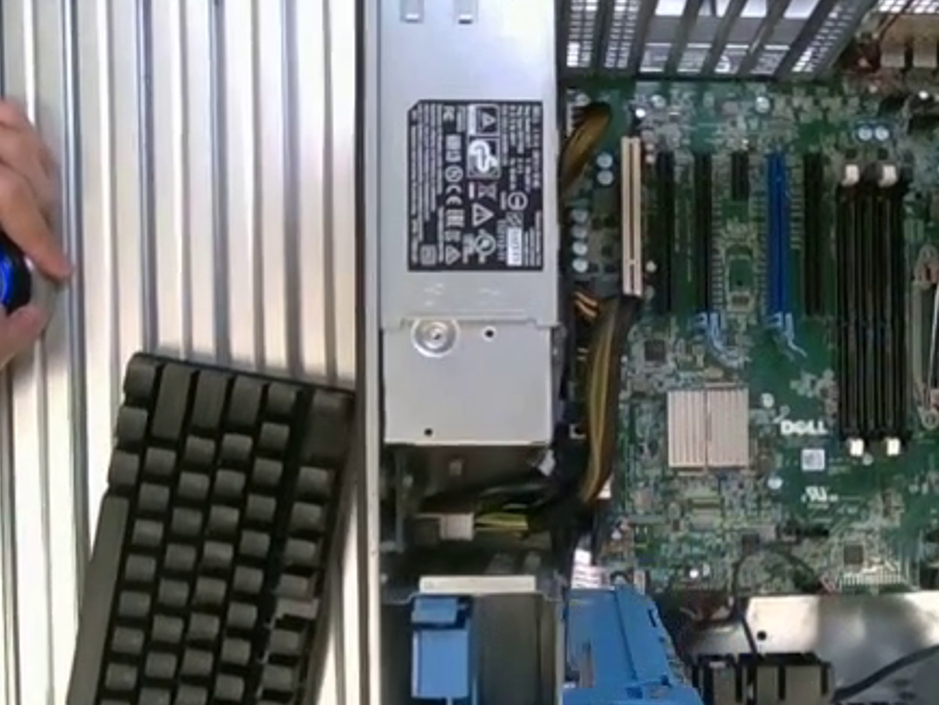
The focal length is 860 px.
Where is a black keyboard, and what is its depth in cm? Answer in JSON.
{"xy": [202, 613], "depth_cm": 44.7}
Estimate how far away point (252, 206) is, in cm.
48.0
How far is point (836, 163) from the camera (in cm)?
47.6
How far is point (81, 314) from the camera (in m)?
0.481
